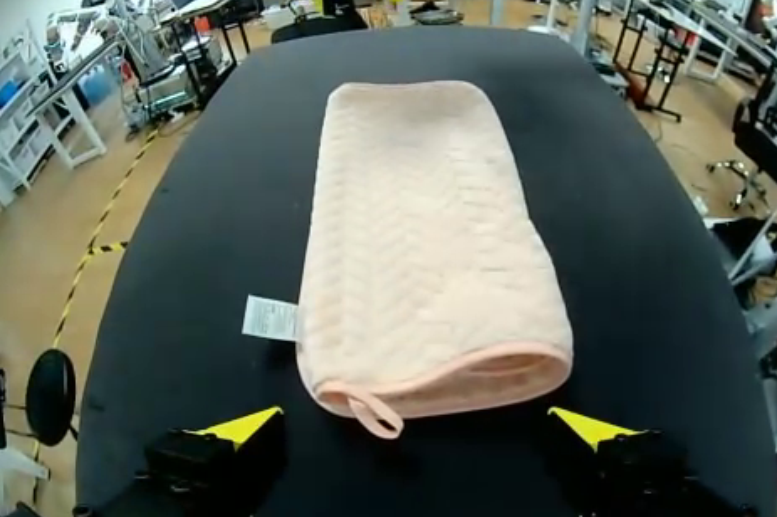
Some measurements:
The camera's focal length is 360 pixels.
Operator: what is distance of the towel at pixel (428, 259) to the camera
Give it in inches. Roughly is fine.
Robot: roughly 9 in
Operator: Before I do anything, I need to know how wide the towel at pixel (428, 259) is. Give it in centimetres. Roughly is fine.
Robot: roughly 17 cm
